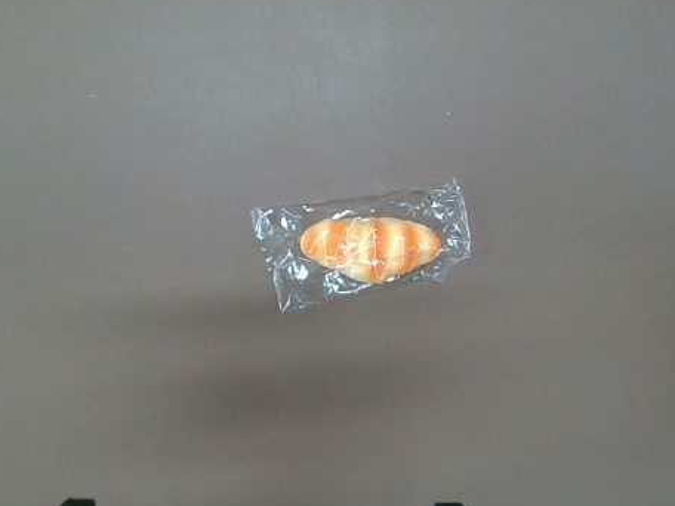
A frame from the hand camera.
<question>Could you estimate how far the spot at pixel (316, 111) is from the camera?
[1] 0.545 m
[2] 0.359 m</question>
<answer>1</answer>
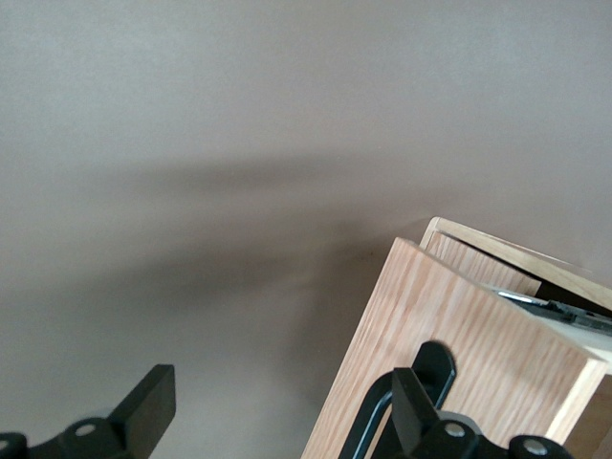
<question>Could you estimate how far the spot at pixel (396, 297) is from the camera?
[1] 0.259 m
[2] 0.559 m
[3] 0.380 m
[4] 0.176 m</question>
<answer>1</answer>
